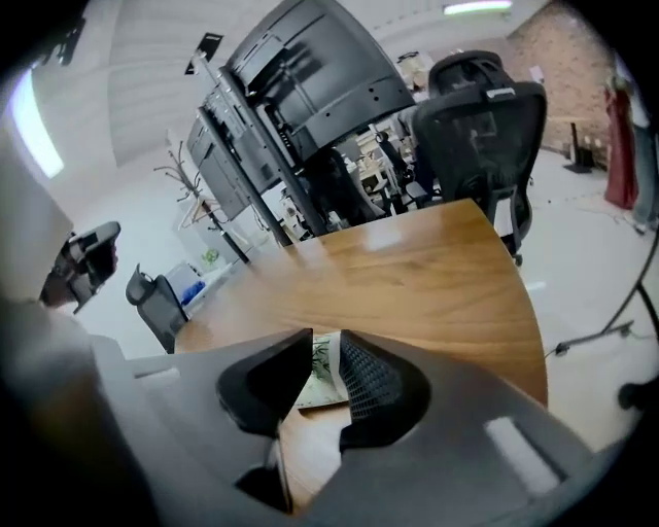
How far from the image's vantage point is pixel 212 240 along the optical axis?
4.407 ft

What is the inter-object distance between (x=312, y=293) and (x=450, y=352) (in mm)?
224

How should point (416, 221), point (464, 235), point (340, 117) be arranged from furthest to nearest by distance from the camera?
point (340, 117) → point (416, 221) → point (464, 235)

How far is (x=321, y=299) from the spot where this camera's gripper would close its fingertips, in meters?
0.149

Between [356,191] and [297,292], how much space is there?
842 millimetres

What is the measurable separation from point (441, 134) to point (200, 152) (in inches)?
46.35

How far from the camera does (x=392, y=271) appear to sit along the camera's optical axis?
0.220 metres

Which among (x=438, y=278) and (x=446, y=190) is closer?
(x=438, y=278)

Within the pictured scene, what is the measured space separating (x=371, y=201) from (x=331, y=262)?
0.849 meters

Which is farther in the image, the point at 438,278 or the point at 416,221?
the point at 416,221

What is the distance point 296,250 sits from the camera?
53.8 cm

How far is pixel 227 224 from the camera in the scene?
100.7 centimetres

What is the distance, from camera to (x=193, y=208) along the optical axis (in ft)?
2.732

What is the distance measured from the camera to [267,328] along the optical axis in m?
0.255

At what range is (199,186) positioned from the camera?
32.31 inches

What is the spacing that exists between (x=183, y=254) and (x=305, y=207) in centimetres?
191.2

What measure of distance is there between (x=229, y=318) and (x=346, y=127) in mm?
644

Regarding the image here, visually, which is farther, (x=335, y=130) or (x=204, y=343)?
(x=335, y=130)

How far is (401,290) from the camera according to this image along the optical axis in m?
0.185

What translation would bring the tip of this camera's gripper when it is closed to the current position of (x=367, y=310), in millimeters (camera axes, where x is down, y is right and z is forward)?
(13, 56, 83)

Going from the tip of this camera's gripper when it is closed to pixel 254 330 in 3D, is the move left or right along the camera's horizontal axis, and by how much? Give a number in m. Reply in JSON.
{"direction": "left", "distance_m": 0.135}

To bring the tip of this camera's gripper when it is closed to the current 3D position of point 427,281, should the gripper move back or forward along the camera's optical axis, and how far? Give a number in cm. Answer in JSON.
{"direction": "forward", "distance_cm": 6.6}

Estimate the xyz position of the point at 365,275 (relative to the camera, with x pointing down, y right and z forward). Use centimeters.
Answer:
(2.7, 5.9, 24.6)

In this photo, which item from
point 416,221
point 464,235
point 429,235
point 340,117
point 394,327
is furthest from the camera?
point 340,117

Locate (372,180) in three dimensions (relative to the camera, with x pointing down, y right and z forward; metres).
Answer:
(-1.032, 0.576, 1.875)

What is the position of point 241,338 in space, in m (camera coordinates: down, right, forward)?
(0.159, -0.174, 0.268)

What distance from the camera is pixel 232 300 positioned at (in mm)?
472
